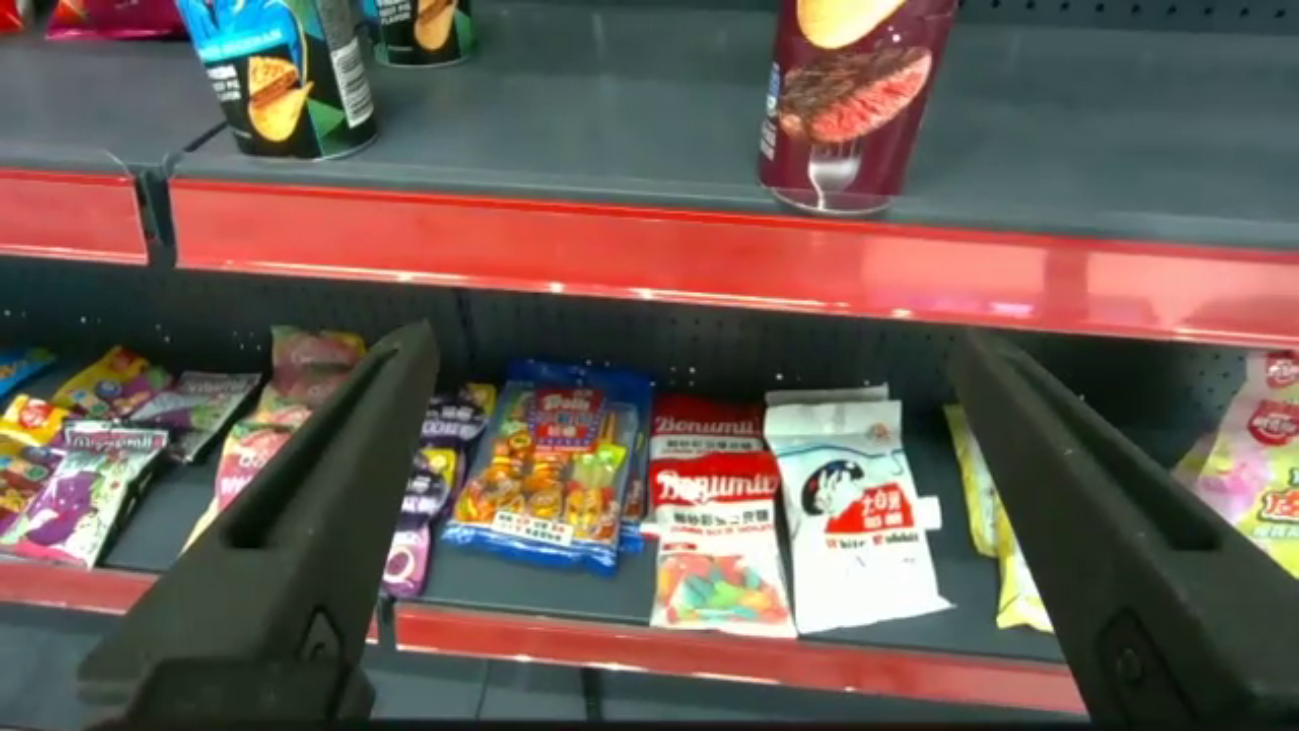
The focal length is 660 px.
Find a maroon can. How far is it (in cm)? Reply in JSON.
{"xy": [859, 47], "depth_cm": 23.7}
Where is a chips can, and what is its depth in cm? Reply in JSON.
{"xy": [421, 29], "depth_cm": 38.9}
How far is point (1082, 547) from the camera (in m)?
0.090
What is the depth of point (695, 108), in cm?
36.0
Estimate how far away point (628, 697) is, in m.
0.898
